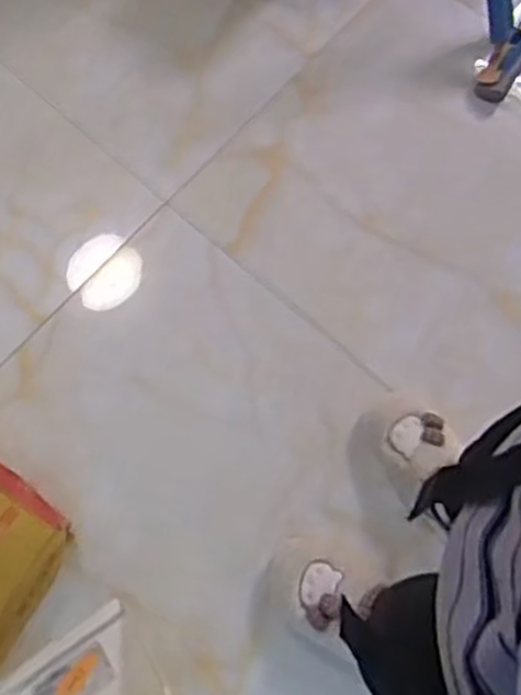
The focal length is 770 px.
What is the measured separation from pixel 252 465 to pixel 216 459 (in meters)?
0.062

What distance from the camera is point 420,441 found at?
1.359 m

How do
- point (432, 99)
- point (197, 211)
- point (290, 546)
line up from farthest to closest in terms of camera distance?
1. point (432, 99)
2. point (197, 211)
3. point (290, 546)

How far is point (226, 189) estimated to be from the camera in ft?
4.999

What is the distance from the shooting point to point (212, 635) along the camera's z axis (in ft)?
4.390

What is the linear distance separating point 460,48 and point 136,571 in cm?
124.5

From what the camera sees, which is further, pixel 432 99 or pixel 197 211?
pixel 432 99

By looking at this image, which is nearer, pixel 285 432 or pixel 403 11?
pixel 285 432

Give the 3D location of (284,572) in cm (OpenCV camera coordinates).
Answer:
(2.8, 34.0, 135.3)

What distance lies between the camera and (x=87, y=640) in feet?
4.258

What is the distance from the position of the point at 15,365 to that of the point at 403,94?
0.983 m

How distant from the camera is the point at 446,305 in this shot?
155.0cm

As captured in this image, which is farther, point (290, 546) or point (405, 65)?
point (405, 65)

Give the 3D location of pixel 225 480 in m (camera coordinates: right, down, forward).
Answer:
(-0.066, 0.211, 1.386)

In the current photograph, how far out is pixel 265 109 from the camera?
1.571 m

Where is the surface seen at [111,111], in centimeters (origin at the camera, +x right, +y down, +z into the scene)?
(-31.7, -50.5, 156.8)

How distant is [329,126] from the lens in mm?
1603

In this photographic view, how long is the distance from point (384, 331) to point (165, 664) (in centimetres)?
66.4

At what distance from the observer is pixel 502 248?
5.232 ft

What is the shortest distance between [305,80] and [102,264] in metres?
0.594

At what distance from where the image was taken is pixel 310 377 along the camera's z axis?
4.751 feet

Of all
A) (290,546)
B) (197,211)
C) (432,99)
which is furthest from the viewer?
(432,99)

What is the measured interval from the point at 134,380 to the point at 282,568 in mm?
388
